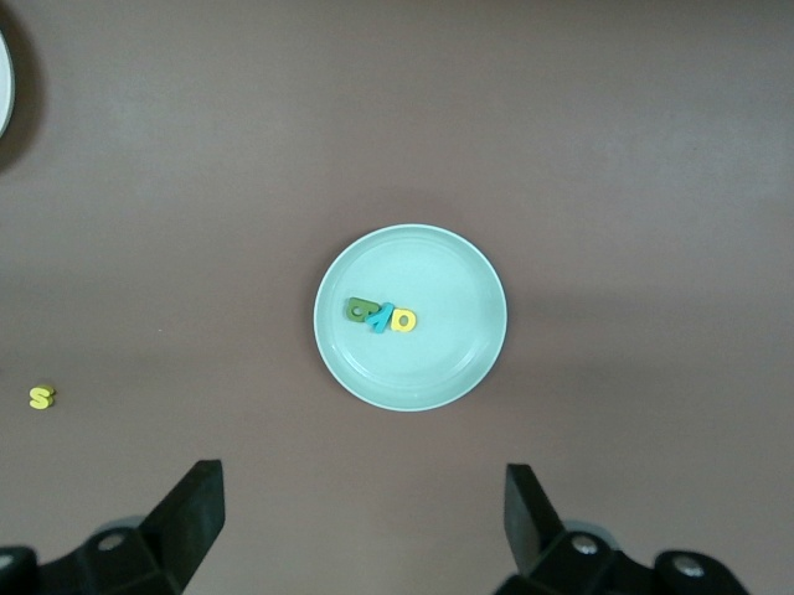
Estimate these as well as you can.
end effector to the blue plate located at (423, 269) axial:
347 mm
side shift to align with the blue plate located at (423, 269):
39 mm right
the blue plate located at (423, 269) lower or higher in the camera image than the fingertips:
higher
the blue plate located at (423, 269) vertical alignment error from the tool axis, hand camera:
51 mm up
